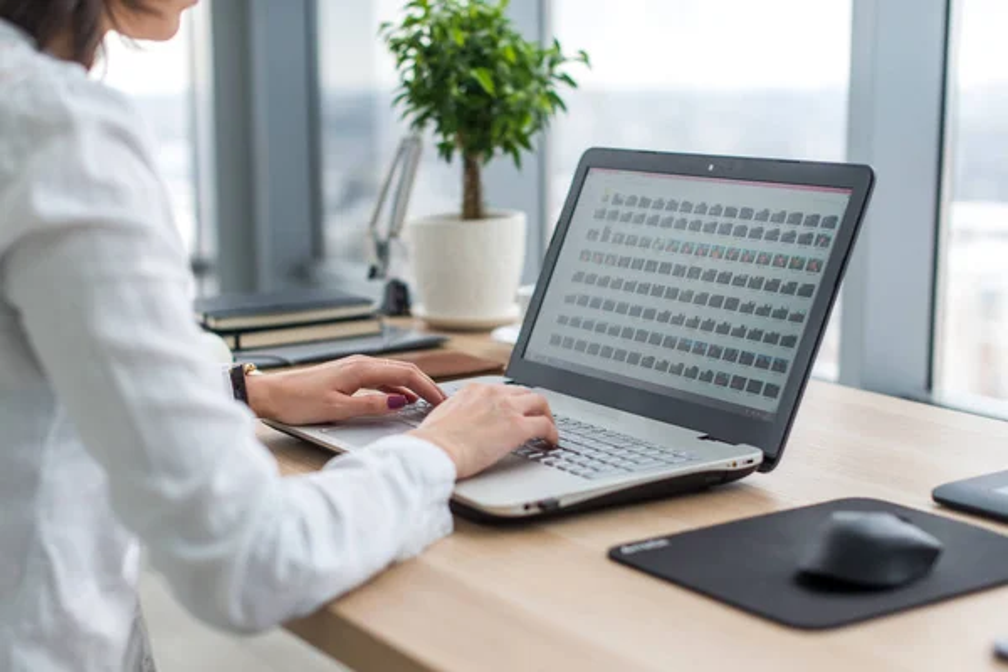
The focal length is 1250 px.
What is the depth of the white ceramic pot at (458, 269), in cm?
177.3
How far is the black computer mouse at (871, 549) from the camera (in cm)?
75.9
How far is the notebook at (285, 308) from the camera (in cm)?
170.4
